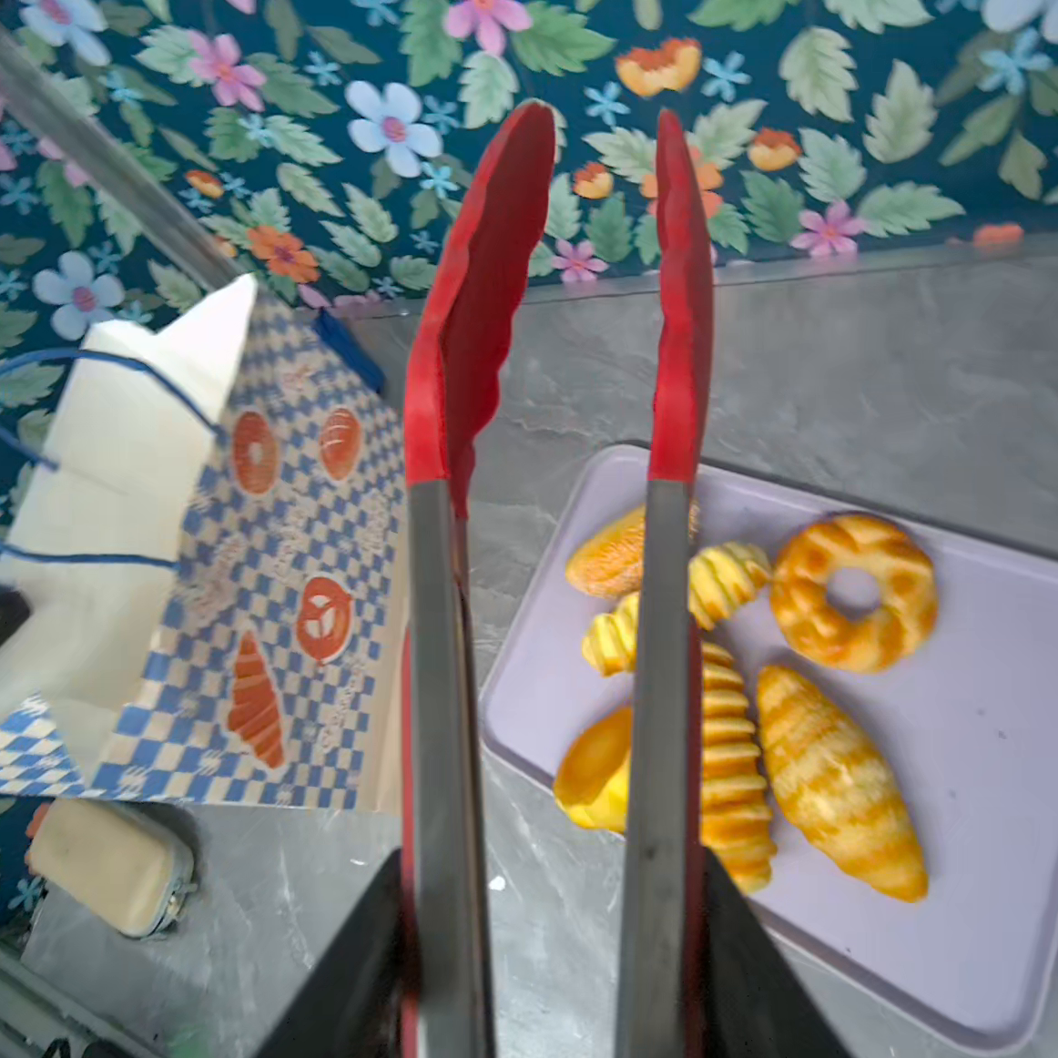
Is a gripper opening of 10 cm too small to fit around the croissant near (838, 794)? No
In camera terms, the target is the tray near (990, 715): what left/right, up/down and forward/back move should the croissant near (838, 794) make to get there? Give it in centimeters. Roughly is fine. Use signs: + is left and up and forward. -11, +4, +2
